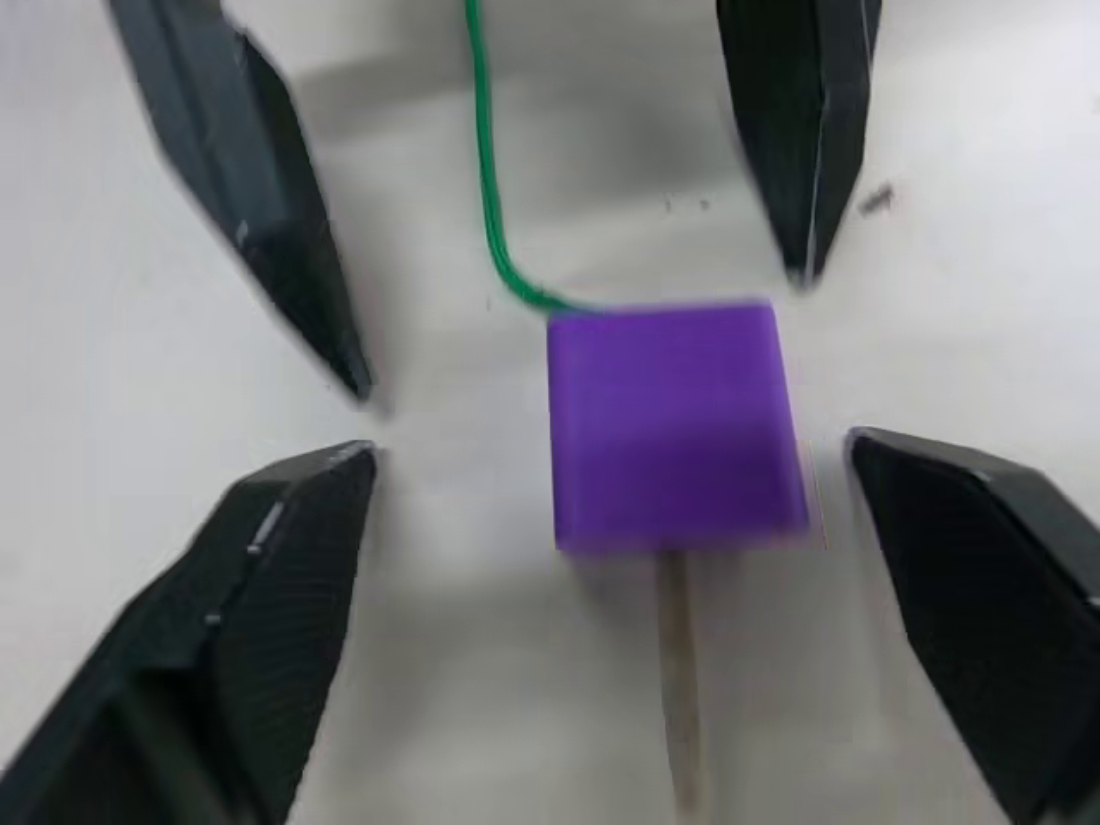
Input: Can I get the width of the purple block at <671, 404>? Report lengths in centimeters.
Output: 3.0
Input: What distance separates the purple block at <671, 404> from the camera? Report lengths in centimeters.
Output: 8.5
